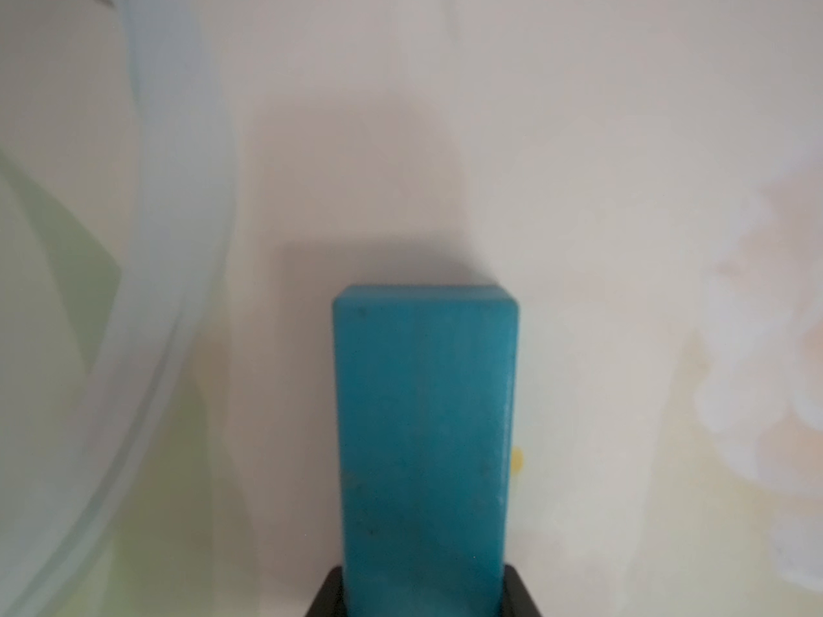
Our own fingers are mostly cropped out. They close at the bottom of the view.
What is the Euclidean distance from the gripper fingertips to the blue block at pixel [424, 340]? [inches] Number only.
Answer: 2.2
